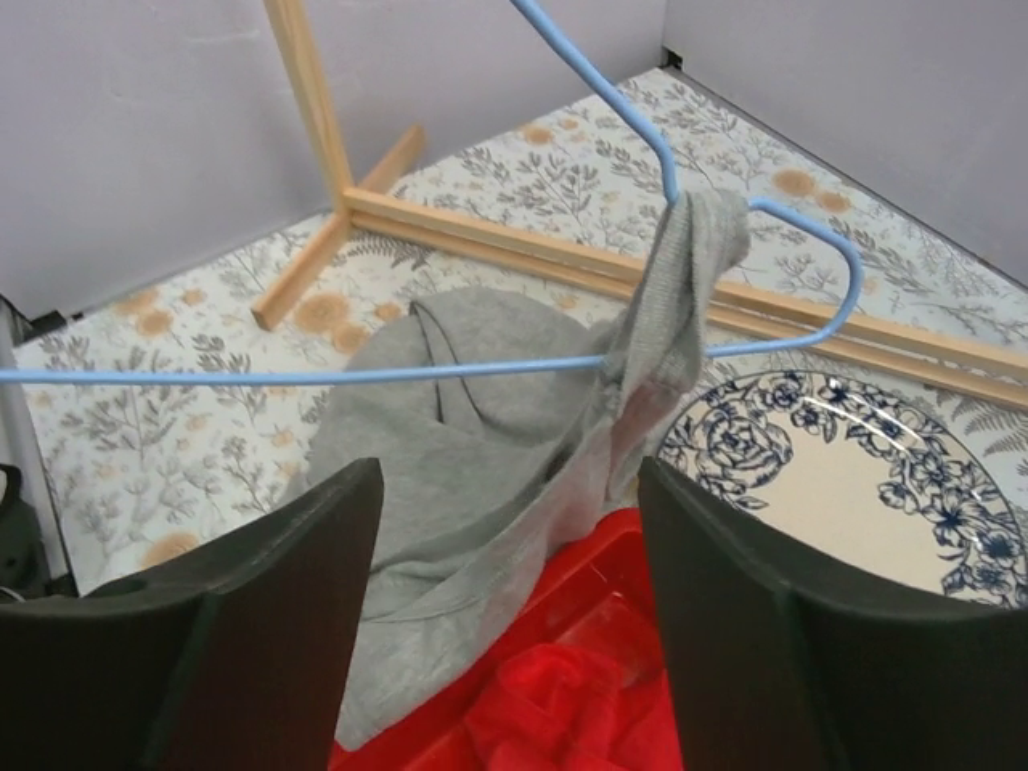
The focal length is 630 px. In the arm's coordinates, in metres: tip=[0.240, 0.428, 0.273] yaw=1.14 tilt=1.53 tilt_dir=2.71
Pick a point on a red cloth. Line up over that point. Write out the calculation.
Red cloth: at (554, 710)
Going straight down, the gripper lands at: (532, 691)
Offset right in the picture ≈ 0.012 m
Offset up in the picture ≈ -0.009 m
Picture right, in the arm's axes = (cos(yaw), sin(yaw)) = (cos(1.14), sin(1.14)) = (0.418, 0.909)
Picture up, in the arm's axes = (-sin(yaw), cos(yaw)) = (-0.909, 0.418)
Move = offset right × picture right + offset up × picture up = 0.012 × (0.418, 0.909) + (-0.009) × (-0.909, 0.418) = (0.013, 0.007) m
Goal = tip + move = (0.240, 0.428) + (0.013, 0.007) = (0.253, 0.435) m
Distance to move = √(0.013² + 0.007²) = 0.015 m
Lined up before moving (within 0.02 m)? 0.015 < 0.02, so yes
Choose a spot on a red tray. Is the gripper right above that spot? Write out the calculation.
Red tray: at (590, 601)
Going straight down, the gripper lands at: (532, 691)
Offset right in the picture ≈ 0.033 m
Offset up in the picture ≈ 0.049 m
Picture right, in the arm's axes = (cos(yaw), sin(yaw)) = (cos(1.14), sin(1.14)) = (0.418, 0.909)
Picture up, in the arm's axes = (-sin(yaw), cos(yaw)) = (-0.909, 0.418)
Move = offset right × picture right + offset up × picture up = 0.033 × (0.418, 0.909) + 0.049 × (-0.909, 0.418) = (-0.031, 0.050) m
Goal = tip + move = (0.240, 0.428) + (-0.031, 0.050) = (0.209, 0.478) m
Distance to move = √((-0.031)² + 0.050²) = 0.059 m
Lined up (within 0.02 m)? 0.059 ≥ 0.02, so no
